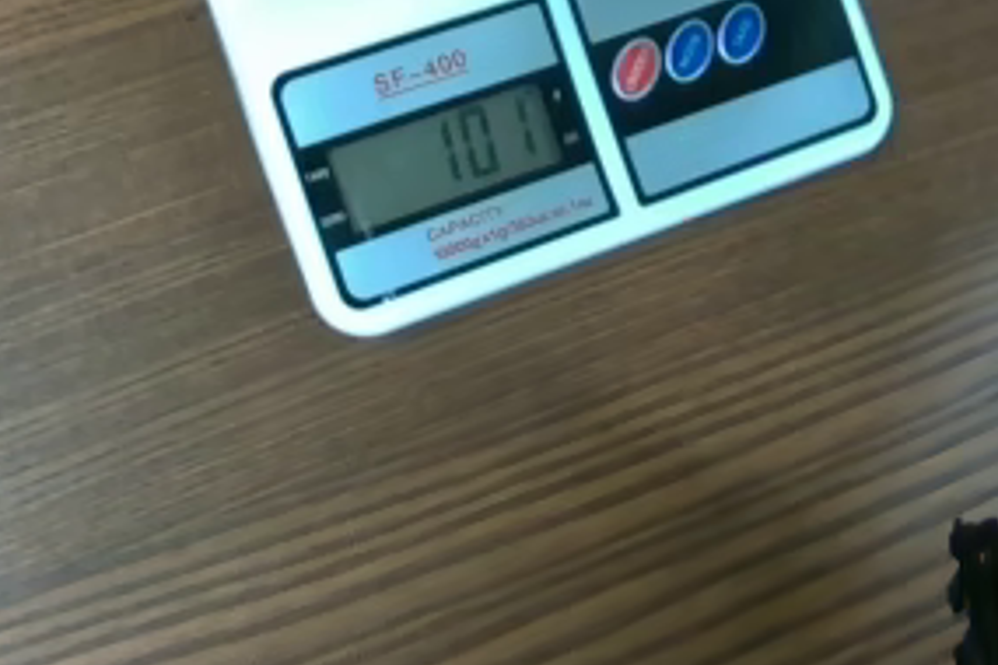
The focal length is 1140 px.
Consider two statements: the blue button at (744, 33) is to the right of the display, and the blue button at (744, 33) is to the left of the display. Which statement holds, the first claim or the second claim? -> the first claim
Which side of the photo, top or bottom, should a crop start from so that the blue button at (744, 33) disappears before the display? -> top
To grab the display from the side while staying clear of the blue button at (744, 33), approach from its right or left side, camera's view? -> left
